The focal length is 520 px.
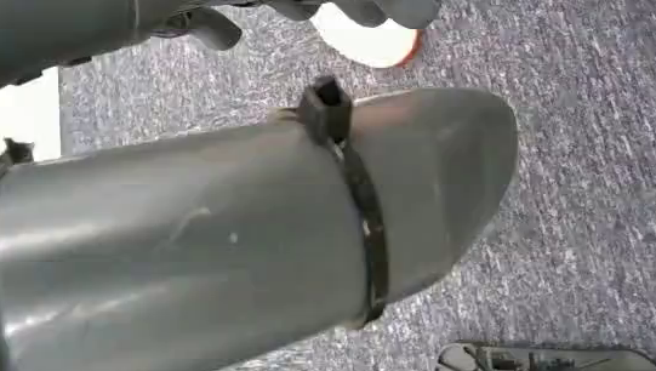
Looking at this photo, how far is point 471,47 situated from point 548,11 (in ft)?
0.308

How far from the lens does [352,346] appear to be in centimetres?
70.1

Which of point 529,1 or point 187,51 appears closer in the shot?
point 529,1

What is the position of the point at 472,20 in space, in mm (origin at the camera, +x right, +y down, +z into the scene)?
(177, -205, 634)

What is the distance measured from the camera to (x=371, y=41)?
67.9 centimetres

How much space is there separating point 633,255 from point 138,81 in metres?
0.866

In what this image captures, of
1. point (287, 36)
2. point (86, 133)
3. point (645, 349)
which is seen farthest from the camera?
point (86, 133)

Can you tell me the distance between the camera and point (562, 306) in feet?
1.853

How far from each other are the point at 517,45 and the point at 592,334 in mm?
322

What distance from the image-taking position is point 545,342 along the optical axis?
0.572 meters

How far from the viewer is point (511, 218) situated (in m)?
0.600

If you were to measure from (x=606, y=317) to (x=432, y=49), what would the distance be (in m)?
0.361

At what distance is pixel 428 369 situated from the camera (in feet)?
2.111

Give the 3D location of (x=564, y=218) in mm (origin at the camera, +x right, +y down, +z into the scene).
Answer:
(251, 35, 568)

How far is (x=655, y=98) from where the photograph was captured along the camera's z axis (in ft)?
1.722

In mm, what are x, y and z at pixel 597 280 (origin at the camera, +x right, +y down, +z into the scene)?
(274, 96, 548)

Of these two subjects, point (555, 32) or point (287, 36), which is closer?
point (555, 32)

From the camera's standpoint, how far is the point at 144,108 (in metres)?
0.982

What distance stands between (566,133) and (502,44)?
130mm

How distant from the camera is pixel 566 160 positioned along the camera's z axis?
569 mm

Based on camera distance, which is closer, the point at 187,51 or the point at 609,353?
the point at 609,353

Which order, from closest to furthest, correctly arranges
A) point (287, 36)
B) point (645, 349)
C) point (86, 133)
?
1. point (645, 349)
2. point (287, 36)
3. point (86, 133)

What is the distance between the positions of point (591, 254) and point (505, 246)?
0.285 feet
